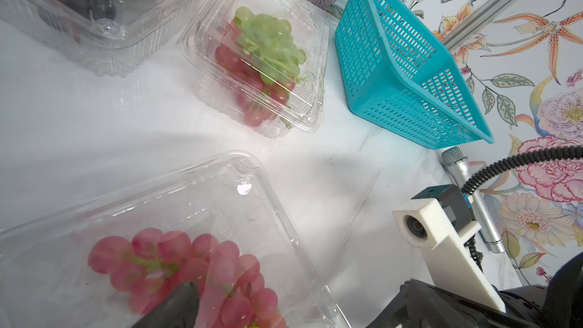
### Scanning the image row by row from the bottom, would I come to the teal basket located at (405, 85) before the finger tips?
no

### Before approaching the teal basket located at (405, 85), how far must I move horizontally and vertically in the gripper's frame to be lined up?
5 inches to the right, 2 inches up

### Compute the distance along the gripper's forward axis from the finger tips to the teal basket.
about 9 inches

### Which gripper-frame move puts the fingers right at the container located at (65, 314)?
5 inches to the left / 1 inch down / 0 inches forward

